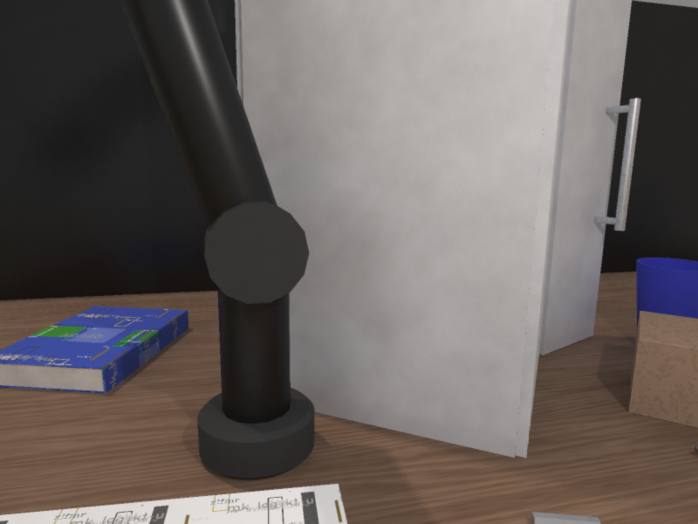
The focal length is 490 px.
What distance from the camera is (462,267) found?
37.0 cm

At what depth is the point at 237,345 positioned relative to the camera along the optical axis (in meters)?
0.346

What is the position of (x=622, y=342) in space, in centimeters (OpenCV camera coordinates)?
(35.1, 10.4, 63.4)

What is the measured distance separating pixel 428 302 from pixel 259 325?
0.132 metres

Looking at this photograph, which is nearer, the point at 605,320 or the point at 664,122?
the point at 605,320

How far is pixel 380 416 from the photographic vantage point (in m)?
0.419

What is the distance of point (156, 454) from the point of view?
0.377 m

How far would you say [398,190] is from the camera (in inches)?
14.93

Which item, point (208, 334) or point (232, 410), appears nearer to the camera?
point (232, 410)

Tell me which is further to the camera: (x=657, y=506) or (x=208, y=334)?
(x=208, y=334)

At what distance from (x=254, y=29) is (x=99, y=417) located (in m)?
0.355

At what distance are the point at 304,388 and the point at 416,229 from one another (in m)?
0.179

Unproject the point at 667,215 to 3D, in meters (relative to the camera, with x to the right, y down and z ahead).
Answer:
(0.686, -0.101, 1.064)

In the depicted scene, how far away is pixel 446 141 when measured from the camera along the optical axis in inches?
14.13

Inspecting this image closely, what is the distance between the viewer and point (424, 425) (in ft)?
1.329

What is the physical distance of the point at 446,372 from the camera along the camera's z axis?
0.390 m

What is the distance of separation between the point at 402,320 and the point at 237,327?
13.2 centimetres
